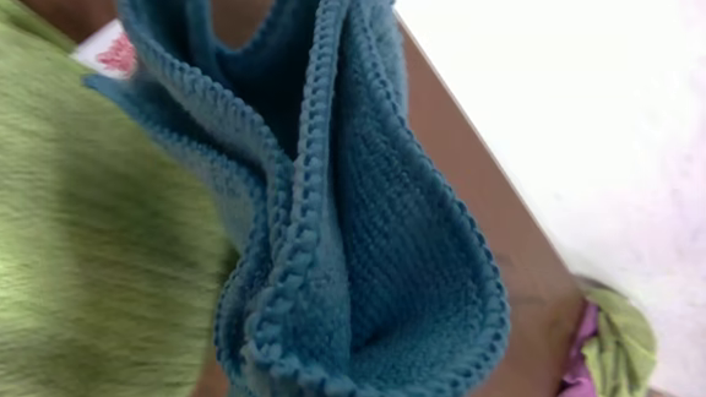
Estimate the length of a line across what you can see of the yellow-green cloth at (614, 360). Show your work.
Physical size ≈ 9.0 cm
Edges: (586, 360), (655, 360)
Size in the image = 655 - 586 = 69 px
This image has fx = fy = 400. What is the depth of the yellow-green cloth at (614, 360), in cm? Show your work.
Distance = focal length × physical size / size in the image = 400 × 9.0 / 69 = 52.2 cm
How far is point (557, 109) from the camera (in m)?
0.319
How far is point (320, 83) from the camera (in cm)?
7.4
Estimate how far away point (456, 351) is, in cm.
6.3
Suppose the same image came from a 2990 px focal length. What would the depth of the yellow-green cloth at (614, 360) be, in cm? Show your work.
Distance = focal length × physical size / size in the image = 2990 × 9.0 / 69 = 390.0 cm
